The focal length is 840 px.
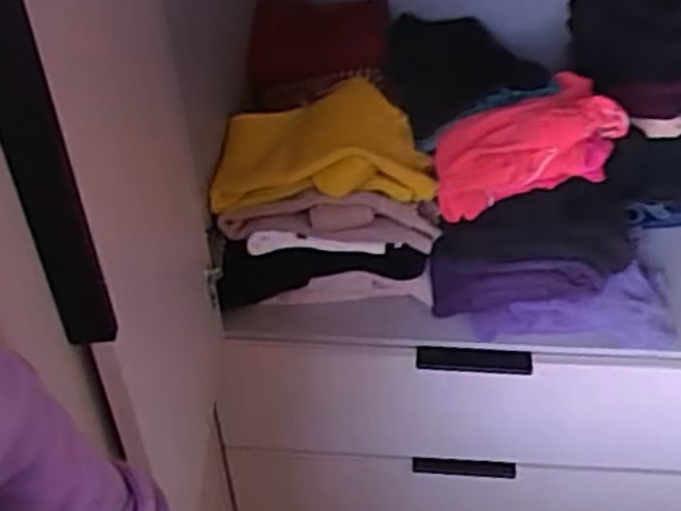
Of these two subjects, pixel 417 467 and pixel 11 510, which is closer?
pixel 11 510

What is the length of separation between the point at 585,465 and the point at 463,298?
331 mm

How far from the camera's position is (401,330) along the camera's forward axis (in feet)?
3.72

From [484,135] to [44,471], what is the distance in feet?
2.40

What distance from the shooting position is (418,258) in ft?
3.63

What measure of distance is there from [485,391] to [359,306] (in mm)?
208

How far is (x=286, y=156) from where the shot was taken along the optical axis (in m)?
1.07

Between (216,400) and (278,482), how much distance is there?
192mm

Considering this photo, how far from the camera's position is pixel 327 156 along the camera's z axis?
1059 mm

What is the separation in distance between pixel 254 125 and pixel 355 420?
0.44m

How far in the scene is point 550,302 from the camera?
42.90 inches

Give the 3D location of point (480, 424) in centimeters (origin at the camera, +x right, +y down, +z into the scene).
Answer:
(19.9, 23.9, 118.6)

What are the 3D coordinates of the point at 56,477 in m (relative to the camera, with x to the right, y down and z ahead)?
(-0.139, 0.109, 0.420)

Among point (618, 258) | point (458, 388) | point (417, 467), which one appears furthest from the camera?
point (417, 467)

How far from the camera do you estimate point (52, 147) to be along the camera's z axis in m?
0.56

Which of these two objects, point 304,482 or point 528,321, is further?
point 304,482

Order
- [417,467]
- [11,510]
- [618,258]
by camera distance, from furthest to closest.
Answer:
[417,467] > [618,258] > [11,510]

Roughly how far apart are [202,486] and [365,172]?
1.933 feet

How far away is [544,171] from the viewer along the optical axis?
97.7cm

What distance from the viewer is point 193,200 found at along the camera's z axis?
110.7cm

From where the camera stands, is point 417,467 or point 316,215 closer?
point 316,215

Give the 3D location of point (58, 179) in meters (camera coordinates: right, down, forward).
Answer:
(-0.192, -0.052, 0.576)

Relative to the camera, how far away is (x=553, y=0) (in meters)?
1.36
